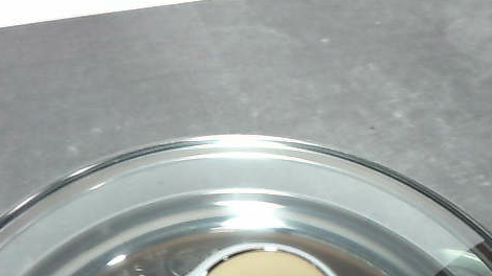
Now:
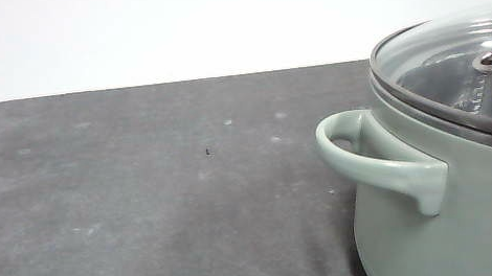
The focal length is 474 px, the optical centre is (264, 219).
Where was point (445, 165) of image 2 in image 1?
out of view
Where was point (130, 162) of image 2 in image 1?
out of view
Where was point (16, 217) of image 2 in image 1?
out of view
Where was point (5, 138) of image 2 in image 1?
out of view
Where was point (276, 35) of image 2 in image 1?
out of view
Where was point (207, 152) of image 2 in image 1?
out of view
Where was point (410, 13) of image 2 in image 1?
out of view
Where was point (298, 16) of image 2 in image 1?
out of view
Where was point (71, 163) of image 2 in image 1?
out of view
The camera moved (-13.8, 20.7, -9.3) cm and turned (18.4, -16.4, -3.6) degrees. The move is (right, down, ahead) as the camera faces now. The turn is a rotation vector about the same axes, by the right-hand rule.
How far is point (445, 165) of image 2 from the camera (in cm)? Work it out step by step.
Match in image 1: out of view, so can't triangulate
Estimated depth ≈ 19.4 cm
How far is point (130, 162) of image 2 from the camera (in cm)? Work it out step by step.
Match in image 1: out of view, so can't triangulate
Estimated depth ≈ 50.6 cm
